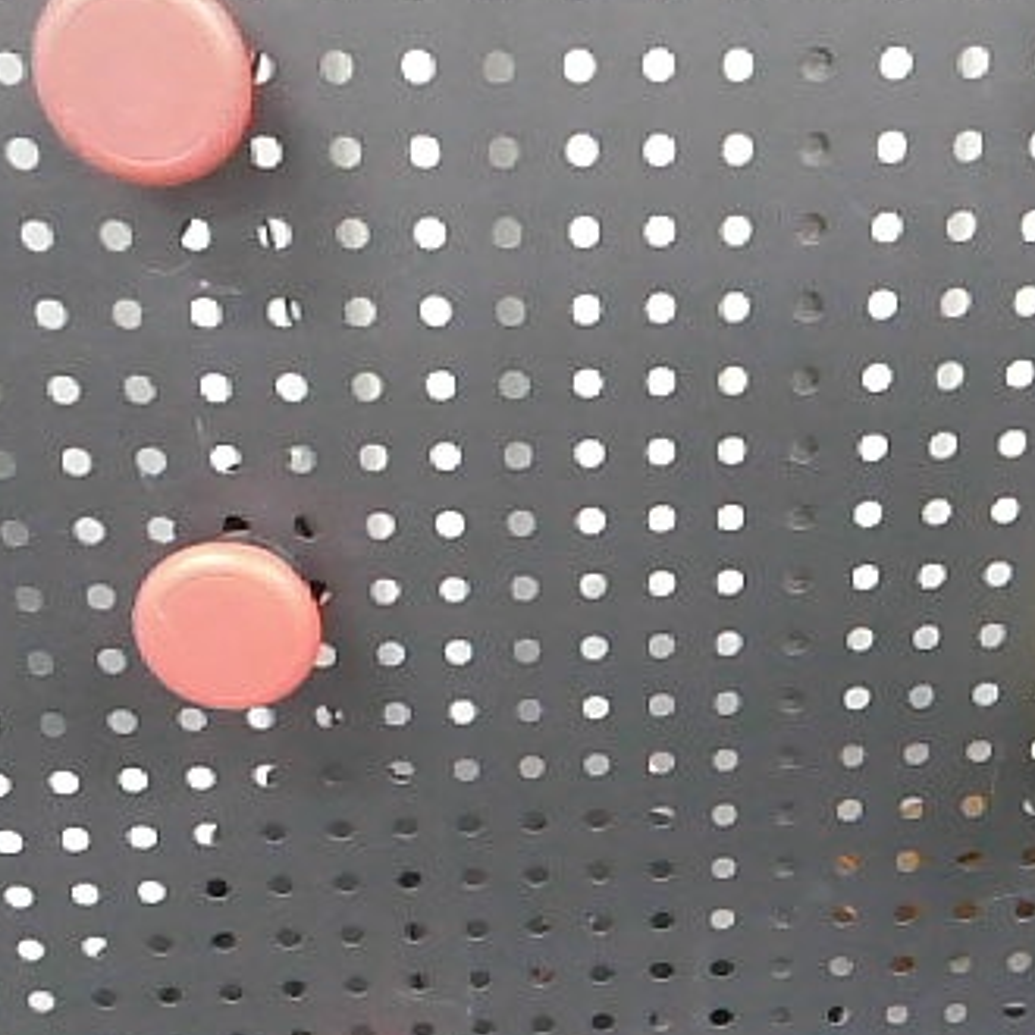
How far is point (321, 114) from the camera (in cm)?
30.8
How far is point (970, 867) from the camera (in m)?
0.395
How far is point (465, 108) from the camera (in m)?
0.309
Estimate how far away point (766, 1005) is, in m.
0.412
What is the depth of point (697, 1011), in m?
0.411
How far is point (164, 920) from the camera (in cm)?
38.7
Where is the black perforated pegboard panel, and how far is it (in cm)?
(713, 440), 34.2 cm
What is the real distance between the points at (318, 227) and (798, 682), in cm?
14.8
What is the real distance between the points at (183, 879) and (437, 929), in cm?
6.4
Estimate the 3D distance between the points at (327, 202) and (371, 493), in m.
0.062
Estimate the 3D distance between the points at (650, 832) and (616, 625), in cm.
5.7
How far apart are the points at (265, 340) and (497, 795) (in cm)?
12.0
